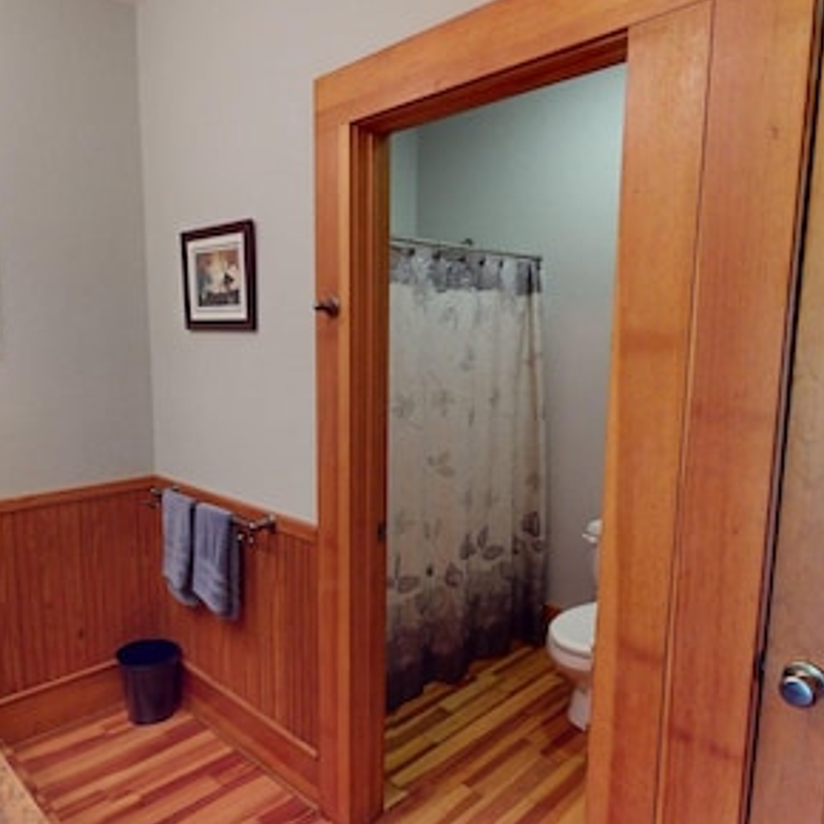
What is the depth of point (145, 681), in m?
2.531
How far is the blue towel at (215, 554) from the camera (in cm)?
225.2
